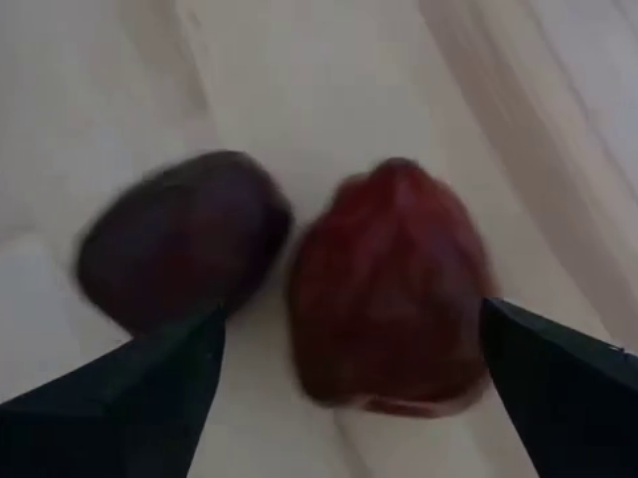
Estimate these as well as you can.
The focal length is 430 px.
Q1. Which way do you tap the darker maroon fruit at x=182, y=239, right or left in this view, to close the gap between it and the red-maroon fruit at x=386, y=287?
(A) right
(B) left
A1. A

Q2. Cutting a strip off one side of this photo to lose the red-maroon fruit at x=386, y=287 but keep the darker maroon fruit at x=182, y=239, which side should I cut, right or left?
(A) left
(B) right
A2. B

